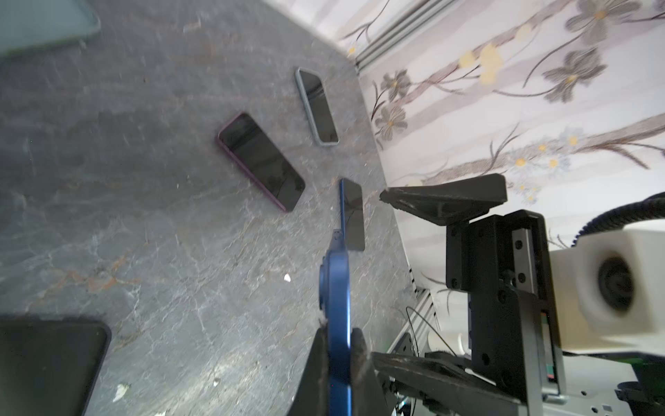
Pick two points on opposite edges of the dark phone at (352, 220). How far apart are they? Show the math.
Real span ≈ 14.5 cm
Edge pixels: (350, 180), (354, 250)
Span in the image = sqrt((354 - 350)^2 + (250 - 180)^2) = 70 px
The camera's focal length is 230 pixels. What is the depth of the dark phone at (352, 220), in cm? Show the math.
Depth = focal length * real span / span in the image = 230 * 14.5 / 70 = 47.6 cm
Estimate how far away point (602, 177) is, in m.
0.505
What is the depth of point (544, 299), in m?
0.139
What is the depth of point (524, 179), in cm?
58.2
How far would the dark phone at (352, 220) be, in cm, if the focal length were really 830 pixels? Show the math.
Depth = focal length * real span / span in the image = 830 * 14.5 / 70 = 171.9 cm
